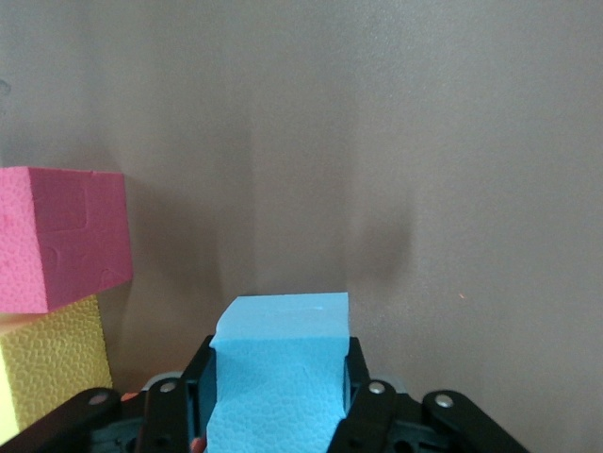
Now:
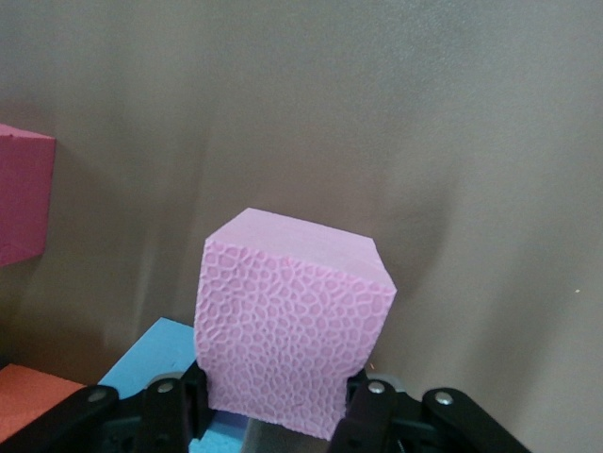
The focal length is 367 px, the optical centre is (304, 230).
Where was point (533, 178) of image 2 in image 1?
[555, 69]
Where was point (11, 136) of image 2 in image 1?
[92, 172]
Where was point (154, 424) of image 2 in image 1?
on the gripper
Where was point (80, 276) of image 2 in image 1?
[168, 289]
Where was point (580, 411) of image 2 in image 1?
out of view
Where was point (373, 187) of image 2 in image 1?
[407, 126]
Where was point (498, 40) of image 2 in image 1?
out of view
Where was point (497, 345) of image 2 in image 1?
[578, 240]
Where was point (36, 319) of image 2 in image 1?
[138, 342]
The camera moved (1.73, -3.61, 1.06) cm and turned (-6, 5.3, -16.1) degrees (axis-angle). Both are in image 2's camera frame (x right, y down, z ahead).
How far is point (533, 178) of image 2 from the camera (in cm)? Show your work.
Same point in image 1: (555, 69)
Lens distortion: small
With the camera's turn undone = (555, 69) rotated by (6, -5.3, 16.1) degrees = (556, 105)
Parallax in y = 105 - 178 = -73 px
Pixels from centre = 105 - 230 = -125 px
Depth = (focal length · move down - pixels from centre · move ahead) / parallax = (367 · (-3.61) - (-125) · 1.06) / (-73) = (-1324.87 - (-132.5)) / (-73) = -1192.37 / (-73) = 16.3 cm
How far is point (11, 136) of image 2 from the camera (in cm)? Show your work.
Same point in image 1: (92, 172)
Lens distortion: small
With the camera's turn undone = (92, 172) rotated by (6, -5.3, 16.1) degrees = (70, 60)
Parallax in y = 60 - 136 = -76 px
Pixels from centre = 60 - 230 = -170 px
Depth = (focal length · move down - pixels from centre · move ahead) / parallax = (367 · (-3.61) - (-170) · 1.06) / (-76) = (-1324.87 - (-180.2)) / (-76) = -1144.67 / (-76) = 15.1 cm
